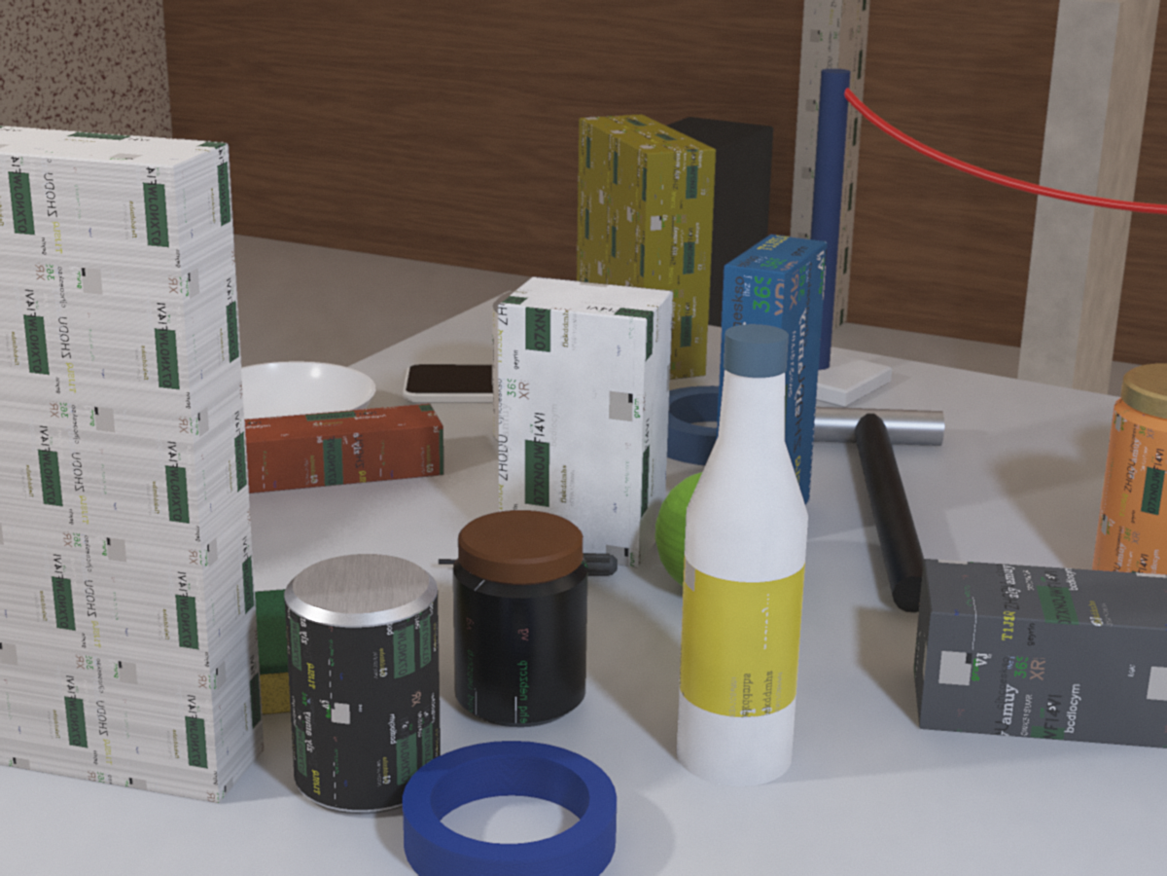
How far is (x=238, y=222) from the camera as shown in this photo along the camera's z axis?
4.79 m

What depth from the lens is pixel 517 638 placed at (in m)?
0.90

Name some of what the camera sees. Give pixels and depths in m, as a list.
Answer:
- hammer (887,482): 1.187 m

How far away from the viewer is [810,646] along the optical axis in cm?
101.8

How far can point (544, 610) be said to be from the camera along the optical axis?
0.90 m

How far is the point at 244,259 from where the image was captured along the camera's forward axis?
4.57 metres

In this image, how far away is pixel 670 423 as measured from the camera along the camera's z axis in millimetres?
1290

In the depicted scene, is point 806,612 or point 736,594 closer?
point 736,594

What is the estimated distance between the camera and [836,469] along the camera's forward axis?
127.5 centimetres

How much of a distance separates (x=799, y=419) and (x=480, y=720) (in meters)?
0.35

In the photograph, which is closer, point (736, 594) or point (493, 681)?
point (736, 594)

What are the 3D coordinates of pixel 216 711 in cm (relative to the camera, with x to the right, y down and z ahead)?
(-17.8, 13.3, 84.0)

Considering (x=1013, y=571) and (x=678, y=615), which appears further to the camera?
(x=678, y=615)

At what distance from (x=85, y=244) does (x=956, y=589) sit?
1.585 ft

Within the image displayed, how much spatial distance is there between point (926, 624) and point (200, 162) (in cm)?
44.8

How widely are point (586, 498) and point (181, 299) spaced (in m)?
0.40

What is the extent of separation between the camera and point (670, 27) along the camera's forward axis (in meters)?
4.08

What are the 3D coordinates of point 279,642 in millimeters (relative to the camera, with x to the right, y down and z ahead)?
(-166, 112, 947)
